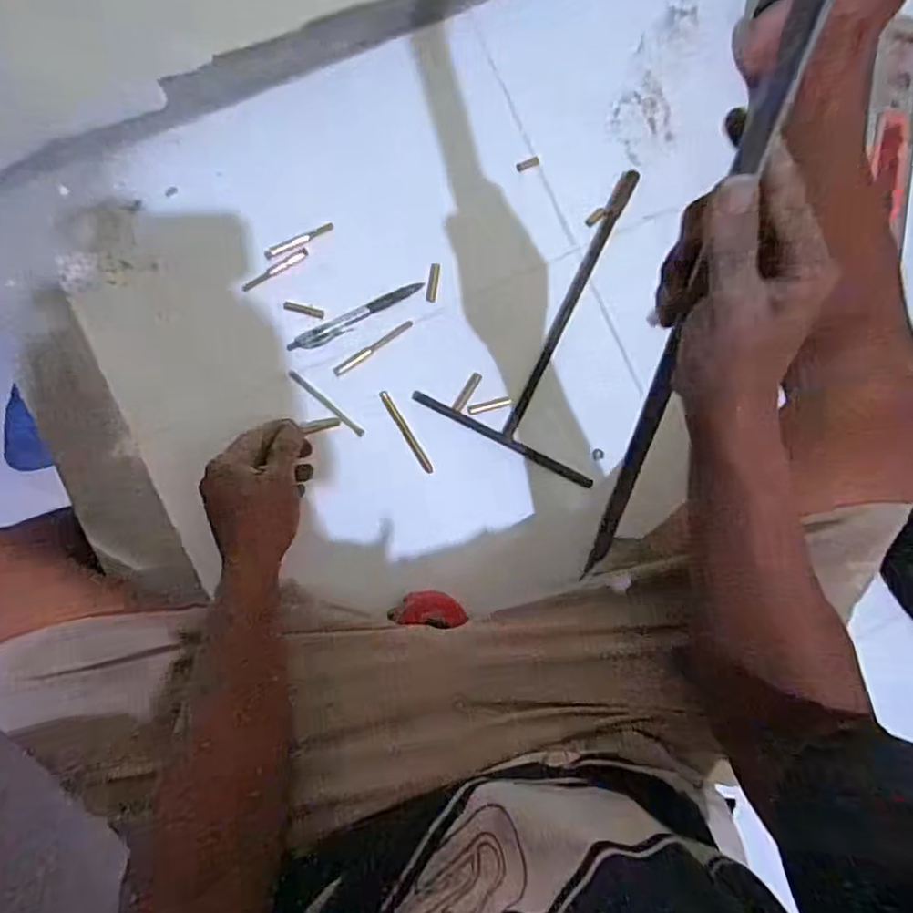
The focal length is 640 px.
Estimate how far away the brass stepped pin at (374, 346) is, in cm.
61.4
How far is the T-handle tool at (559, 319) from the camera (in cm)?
63.6
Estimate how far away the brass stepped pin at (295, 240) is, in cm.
60.5
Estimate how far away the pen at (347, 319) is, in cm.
60.7
